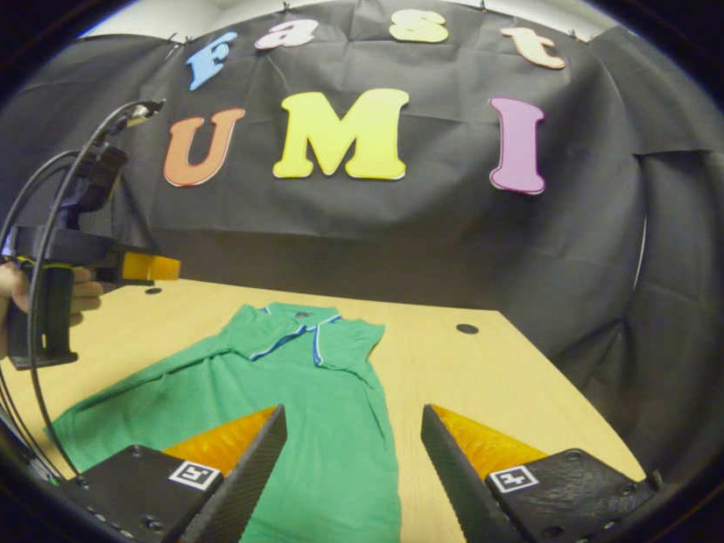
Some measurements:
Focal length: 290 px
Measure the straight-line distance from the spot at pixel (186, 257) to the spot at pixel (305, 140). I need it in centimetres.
52.8
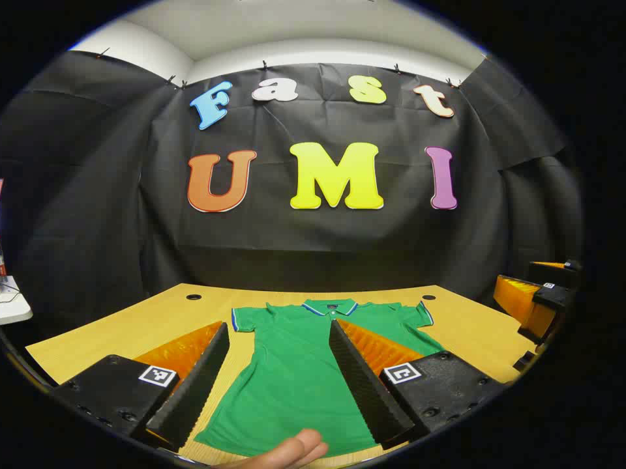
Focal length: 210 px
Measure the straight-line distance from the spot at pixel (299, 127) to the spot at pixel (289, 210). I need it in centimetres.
40.7
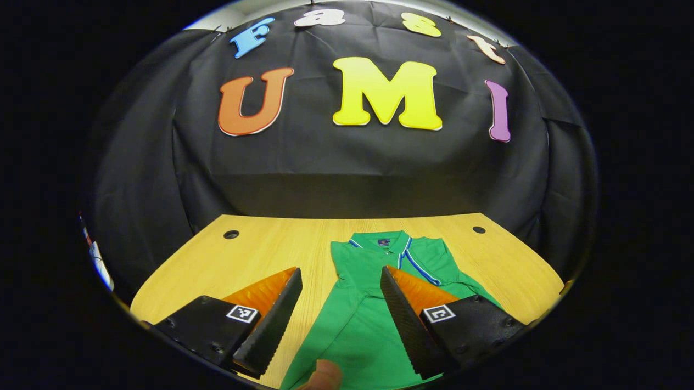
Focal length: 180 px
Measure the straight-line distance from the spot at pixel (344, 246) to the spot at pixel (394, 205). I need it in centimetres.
24.8
